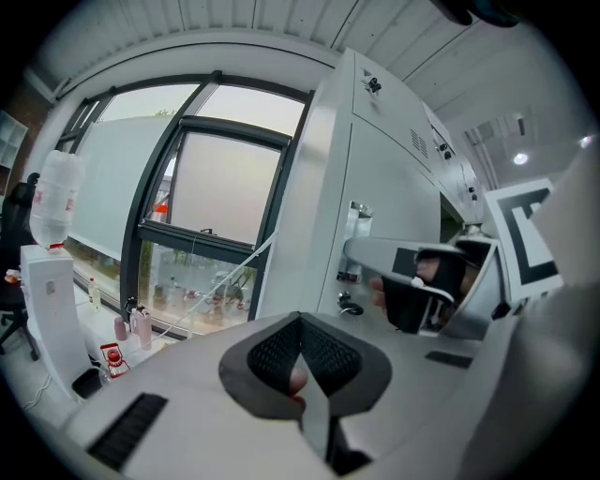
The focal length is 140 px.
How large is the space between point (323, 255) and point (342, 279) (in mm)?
42

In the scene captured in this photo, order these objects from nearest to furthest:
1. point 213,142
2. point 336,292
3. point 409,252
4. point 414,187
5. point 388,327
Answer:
point 409,252 < point 336,292 < point 388,327 < point 414,187 < point 213,142

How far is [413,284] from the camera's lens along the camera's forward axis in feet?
0.268

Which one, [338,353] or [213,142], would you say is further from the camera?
[213,142]

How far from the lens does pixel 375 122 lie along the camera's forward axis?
0.688ft

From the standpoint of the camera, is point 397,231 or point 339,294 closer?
point 339,294

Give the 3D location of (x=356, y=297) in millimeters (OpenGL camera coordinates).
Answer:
(80, -78, -181)

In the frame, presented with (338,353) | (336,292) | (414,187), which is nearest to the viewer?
(338,353)

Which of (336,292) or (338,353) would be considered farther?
(336,292)

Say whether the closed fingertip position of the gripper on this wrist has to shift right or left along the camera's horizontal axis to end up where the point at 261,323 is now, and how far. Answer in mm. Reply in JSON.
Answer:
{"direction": "left", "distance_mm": 34}

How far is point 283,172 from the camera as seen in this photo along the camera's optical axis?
88.3 cm

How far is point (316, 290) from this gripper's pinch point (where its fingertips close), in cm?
5.7

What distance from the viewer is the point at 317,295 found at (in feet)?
0.544

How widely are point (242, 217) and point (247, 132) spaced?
621 mm

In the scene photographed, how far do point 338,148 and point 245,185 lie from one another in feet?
3.072

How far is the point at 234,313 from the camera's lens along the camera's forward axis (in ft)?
3.534

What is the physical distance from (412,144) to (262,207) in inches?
36.01

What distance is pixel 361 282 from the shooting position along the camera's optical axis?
184 mm

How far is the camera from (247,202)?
97.3 centimetres

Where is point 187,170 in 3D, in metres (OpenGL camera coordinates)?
(-0.871, 0.558, -0.865)

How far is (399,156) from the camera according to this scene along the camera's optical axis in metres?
0.221

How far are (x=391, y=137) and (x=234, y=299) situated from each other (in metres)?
1.322

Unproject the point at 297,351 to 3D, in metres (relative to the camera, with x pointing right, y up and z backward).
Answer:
(-0.001, -0.089, -0.098)

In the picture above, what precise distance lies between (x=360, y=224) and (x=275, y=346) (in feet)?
0.565

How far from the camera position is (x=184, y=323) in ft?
2.598

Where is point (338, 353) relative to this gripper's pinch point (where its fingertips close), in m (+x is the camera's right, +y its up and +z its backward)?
(0.014, -0.010, 0.044)

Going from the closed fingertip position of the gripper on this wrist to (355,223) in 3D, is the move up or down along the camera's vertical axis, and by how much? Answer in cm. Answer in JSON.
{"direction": "up", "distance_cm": 7.8}
